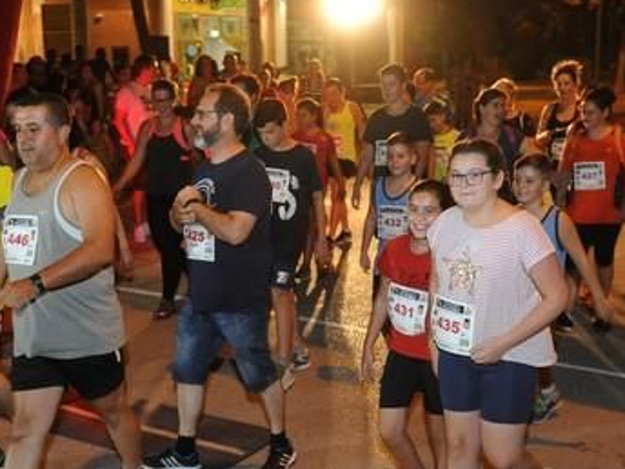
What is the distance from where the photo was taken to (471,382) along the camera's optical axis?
472 cm

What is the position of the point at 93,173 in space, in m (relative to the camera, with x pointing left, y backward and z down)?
(0.94, -5.13, -0.26)

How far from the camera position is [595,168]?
8.92m

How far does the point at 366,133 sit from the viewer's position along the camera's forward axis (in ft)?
33.4

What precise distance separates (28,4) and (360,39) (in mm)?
13085

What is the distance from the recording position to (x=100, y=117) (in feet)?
56.5

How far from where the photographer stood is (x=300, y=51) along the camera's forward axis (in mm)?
42502

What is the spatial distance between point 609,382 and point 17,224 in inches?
169

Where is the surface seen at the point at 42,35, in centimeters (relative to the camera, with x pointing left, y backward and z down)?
(847, -3772, -623)

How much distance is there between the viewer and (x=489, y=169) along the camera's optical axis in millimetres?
4585

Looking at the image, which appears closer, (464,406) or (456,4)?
(464,406)

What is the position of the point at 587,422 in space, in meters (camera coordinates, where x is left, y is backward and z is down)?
(-1.62, -6.95, 1.10)

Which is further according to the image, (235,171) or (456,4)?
(456,4)

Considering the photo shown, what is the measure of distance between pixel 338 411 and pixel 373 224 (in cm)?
130

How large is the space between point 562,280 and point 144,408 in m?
3.57

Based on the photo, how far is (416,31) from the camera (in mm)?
44679

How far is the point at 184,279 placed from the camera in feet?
35.8

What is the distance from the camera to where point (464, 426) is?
476cm

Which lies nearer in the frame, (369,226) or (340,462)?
(340,462)

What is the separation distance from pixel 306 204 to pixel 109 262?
3.14 m

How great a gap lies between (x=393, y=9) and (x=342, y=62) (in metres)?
9.82

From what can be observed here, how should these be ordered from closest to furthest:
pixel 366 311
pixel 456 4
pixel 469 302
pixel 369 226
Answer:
pixel 469 302 → pixel 369 226 → pixel 366 311 → pixel 456 4

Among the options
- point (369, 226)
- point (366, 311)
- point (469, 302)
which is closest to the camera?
point (469, 302)
